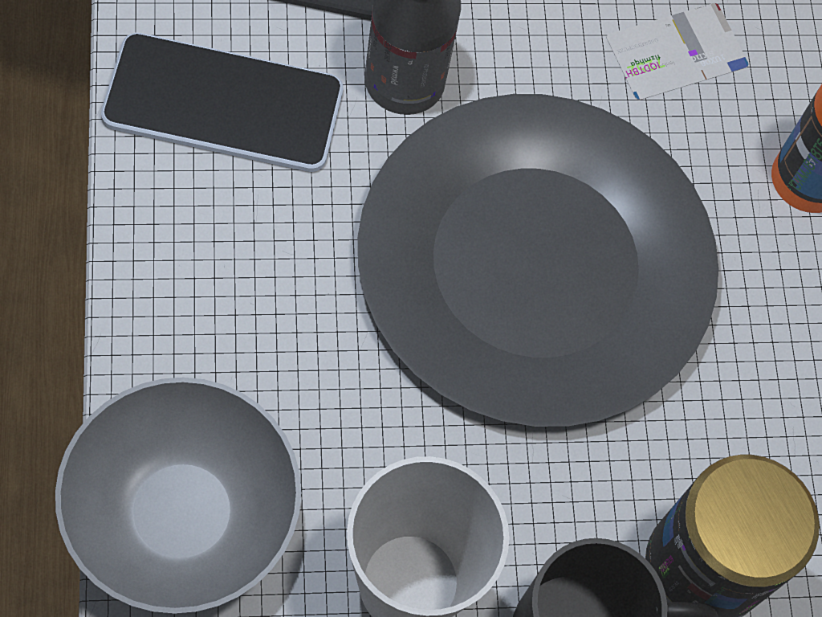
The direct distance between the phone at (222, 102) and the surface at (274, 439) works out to 24.3 centimetres.
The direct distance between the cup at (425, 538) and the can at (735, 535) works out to 19.1 centimetres.
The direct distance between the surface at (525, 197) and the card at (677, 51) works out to 16.0 centimetres.
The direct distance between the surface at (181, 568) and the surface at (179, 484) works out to 5.1 centimetres.
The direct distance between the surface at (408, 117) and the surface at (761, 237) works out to 24.5 centimetres.
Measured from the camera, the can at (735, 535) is 89.8 centimetres away.
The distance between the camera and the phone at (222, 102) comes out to 108.7 centimetres.
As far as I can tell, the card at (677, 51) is 114.1 centimetres from the camera.
